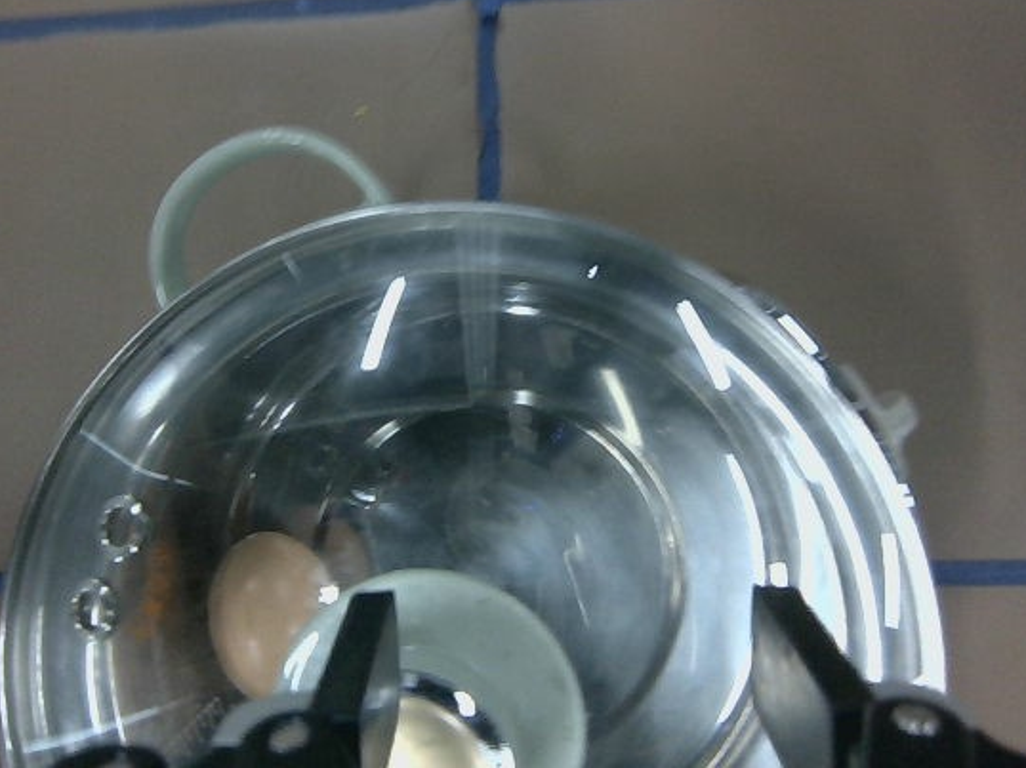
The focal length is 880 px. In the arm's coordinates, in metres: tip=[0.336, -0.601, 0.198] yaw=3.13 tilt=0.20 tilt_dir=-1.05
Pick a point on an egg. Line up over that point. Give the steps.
Egg: at (269, 582)
Where the gripper would land: (588, 511)
Error right in the picture ≈ -0.104 m
Error up in the picture ≈ -0.018 m
Picture right, in the arm's axes = (cos(yaw), sin(yaw)) = (cos(3.13), sin(3.13)) = (-1.000, 0.012)
Picture up, in the arm's axes = (-sin(yaw), cos(yaw)) = (-0.012, -1.000)
Move = error right × picture right + error up × picture up = -0.104 × (-1.000, 0.012) + (-0.018) × (-0.012, -1.000) = (0.104, 0.017) m
New position = tip + move = (0.336, -0.601) + (0.104, 0.017) = (0.440, -0.584) m
Distance to move = √(0.104² + 0.017²) = 0.105 m
Lined up before the move (within 0.02 m)? 0.105 ≥ 0.02, so no
